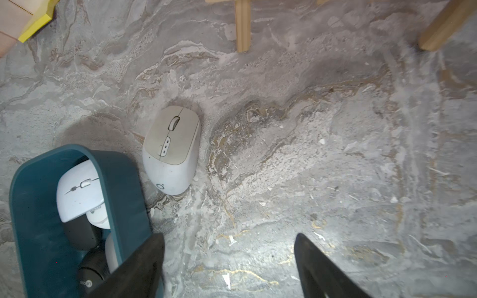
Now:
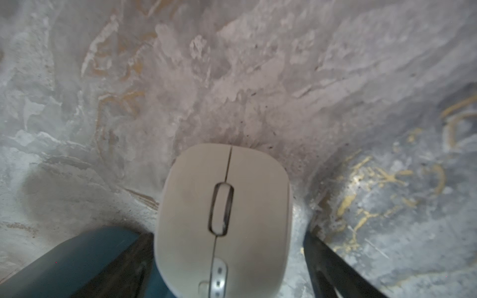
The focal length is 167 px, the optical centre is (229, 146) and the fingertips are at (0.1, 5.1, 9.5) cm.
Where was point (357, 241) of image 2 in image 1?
[227, 159]
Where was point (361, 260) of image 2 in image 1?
[228, 170]
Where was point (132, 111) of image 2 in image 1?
[151, 95]
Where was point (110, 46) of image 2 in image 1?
[152, 72]
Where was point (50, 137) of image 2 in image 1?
[104, 102]
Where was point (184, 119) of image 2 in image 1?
[170, 101]
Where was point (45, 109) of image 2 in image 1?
[109, 89]
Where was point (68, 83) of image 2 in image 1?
[127, 81]
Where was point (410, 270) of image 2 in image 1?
[244, 174]
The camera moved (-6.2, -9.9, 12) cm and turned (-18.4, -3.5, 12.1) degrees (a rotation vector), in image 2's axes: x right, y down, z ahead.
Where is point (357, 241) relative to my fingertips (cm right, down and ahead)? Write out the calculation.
Same point in image 1: (227, 159)
Lens distortion: small
Without the rotation = (227, 159) rotated by (18.4, 3.5, -12.1) degrees = (234, 104)
Disparity in y = 104 - 241 = -137 px
Pixels from centre = 104 - 146 = -42 px
Depth = (focal length × move down - pixels from centre × move ahead) / disparity = (167 × (-9.9) - (-42) × 12) / (-137) = (-1653.3 - (-504)) / (-137) = -1149.3 / (-137) = 8.4 cm
Right of the camera ≈ 6.5 cm
Down from the camera ≈ 4.4 cm
Offset = (right, down, depth) - fingertips = (6.5, 4.4, 8.4) - (0.1, 5.1, 9.5) = (6.4, -0.7, -1.1) cm
Would closing now pinch that exact spot? no
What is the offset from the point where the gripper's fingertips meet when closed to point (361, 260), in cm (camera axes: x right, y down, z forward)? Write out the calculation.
Same point in image 1: (228, 170)
Lens distortion: small
Without the rotation = (228, 170) rotated by (18.4, 3.5, -12.1) degrees = (238, 115)
Disparity in y = 115 - 260 = -145 px
Pixels from centre = 115 - 146 = -31 px
Depth = (focal length × move down - pixels from centre × move ahead) / disparity = (167 × (-9.9) - (-31) × 12) / (-145) = (-1653.3 - (-372)) / (-145) = -1281.3 / (-145) = 8.8 cm
Right of the camera ≈ 7.0 cm
Down from the camera ≈ 5.6 cm
Offset = (right, down, depth) - fingertips = (7.0, 5.6, 8.8) - (0.1, 5.1, 9.5) = (6.9, 0.5, -0.7) cm
Would closing now pinch that exact spot? no
